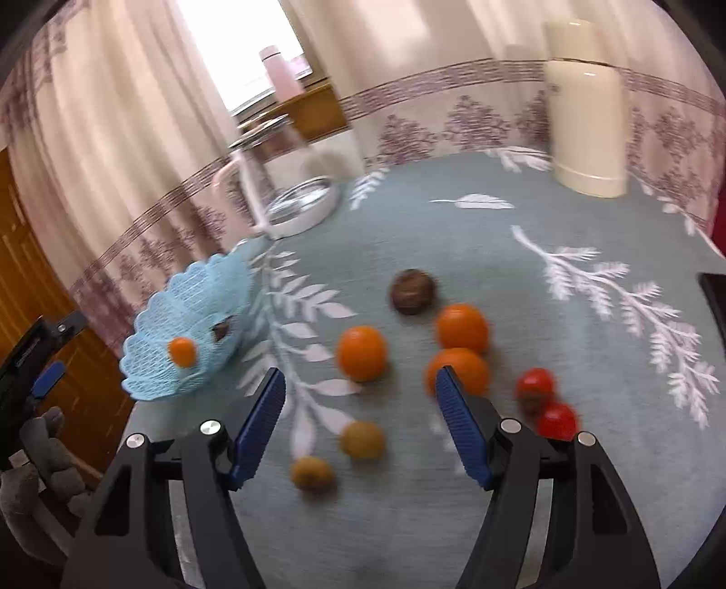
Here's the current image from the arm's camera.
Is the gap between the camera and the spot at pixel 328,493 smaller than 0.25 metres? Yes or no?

Yes.

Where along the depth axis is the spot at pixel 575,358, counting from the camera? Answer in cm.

15

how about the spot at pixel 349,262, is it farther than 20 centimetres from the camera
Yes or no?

Yes.

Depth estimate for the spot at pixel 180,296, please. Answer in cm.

35

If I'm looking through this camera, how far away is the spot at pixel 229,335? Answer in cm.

24

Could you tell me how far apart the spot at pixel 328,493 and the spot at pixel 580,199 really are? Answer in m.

0.41

